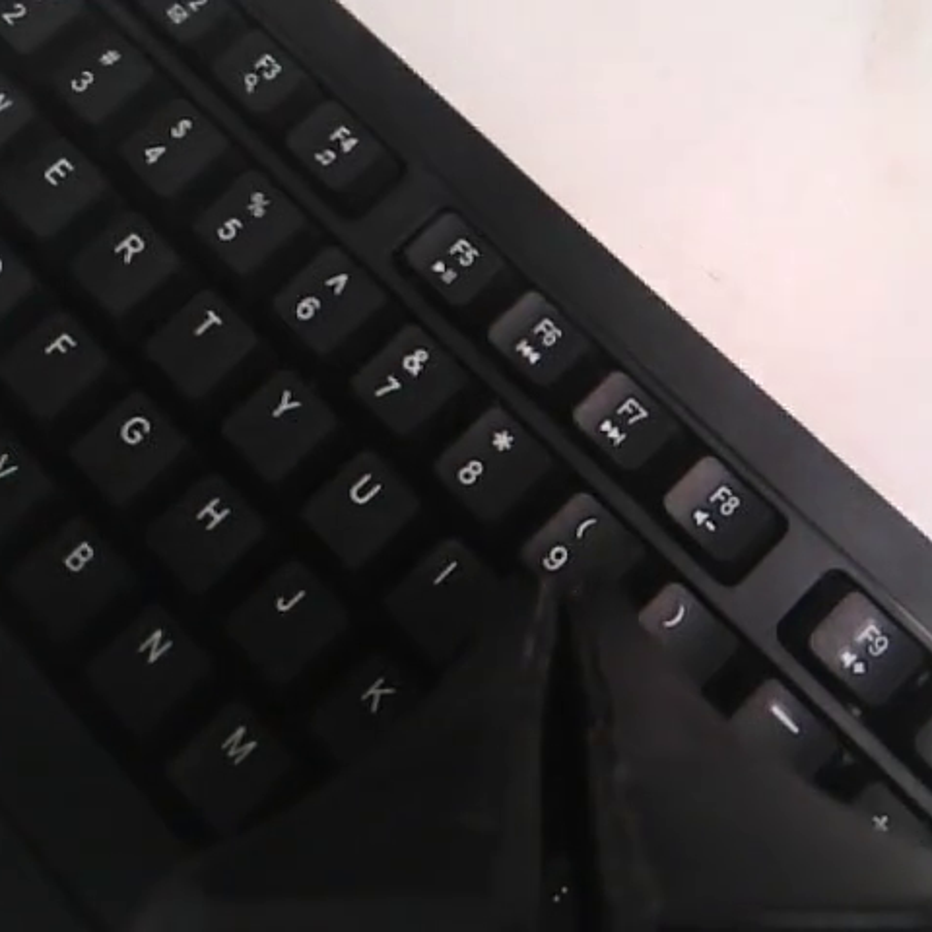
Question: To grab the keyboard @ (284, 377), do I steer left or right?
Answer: For the keyboard @ (284, 377), it's left.

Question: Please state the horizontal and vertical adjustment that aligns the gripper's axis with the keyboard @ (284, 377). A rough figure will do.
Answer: Shift 4 cm to the left and 3 cm up.

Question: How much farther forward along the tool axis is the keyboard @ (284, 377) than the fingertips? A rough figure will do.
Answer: 4 cm along the approach axis.

